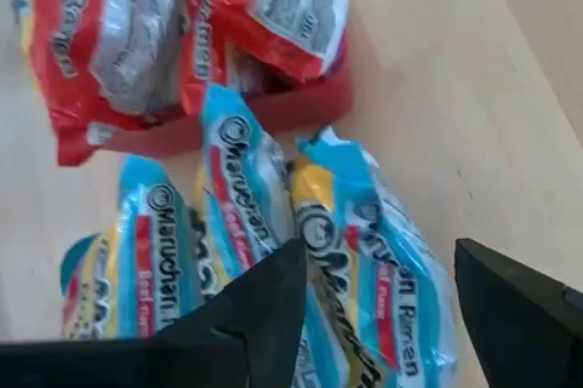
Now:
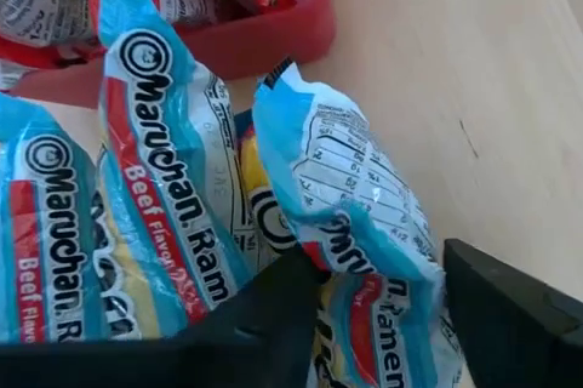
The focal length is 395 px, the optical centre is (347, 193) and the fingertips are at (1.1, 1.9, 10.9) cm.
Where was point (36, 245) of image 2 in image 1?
[150, 262]
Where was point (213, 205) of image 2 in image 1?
[276, 231]
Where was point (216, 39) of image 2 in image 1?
[265, 106]
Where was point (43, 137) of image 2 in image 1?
[158, 185]
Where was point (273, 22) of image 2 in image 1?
[308, 94]
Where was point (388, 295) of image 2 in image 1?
[399, 296]
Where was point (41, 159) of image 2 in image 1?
[157, 201]
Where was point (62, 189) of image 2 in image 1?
[167, 222]
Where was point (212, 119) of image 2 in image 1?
[273, 171]
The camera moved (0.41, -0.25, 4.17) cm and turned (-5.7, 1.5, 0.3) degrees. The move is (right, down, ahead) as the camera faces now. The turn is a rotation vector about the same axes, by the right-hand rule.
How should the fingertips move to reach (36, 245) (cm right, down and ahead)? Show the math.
In image 1: (150, 262)
Lens distortion: small
Without the rotation = (150, 262) rotated by (5.7, -1.5, -0.3) degrees = (140, 224)
Disparity in x = 140 - 36 = 104 px
Pixels from centre = 140 - 347 = -207 px
Depth = (focal length · move right - pixels from centre · move ahead) / disparity = (395 · 0.41 - (-207) · 4.17) / 104 = (161.95 - (-863.19)) / 104 = 1025.14 / 104 = 9.9 cm
Right of the camera = (x - centre x) · depth / focal length = (36 - 347) · 9.9 / 395 = -7.8 cm
Down from the camera = (y - centre y) · depth / focal length = (245 - 193) · 9.9 / 395 = 1.3 cm
Offset = (right, down, depth) - fingertips = (-7.8, 1.3, 9.9) - (1.1, 1.9, 10.9) = (-8.9, -0.6, -1.0) cm
Between the fingers? no
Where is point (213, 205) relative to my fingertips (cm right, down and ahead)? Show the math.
In image 1: (276, 231)
Lens distortion: small
Without the rotation = (276, 231) rotated by (5.7, -1.5, -0.3) degrees = (266, 192)
Disparity in x = 266 - 213 = 53 px
Pixels from centre = 266 - 347 = -81 px
Depth = (focal length · move right - pixels from centre · move ahead) / disparity = (395 · 0.41 - (-81) · 4.17) / 53 = (161.95 - (-337.77)) / 53 = 499.72 / 53 = 9.4 cm
Right of the camera = (x - centre x) · depth / focal length = (213 - 347) · 9.4 / 395 = -3.2 cm
Down from the camera = (y - centre y) · depth / focal length = (205 - 193) · 9.4 / 395 = 0.3 cm
Offset = (right, down, depth) - fingertips = (-3.2, 0.3, 9.4) - (1.1, 1.9, 10.9) = (-4.3, -1.6, -1.5) cm
Between the fingers? no
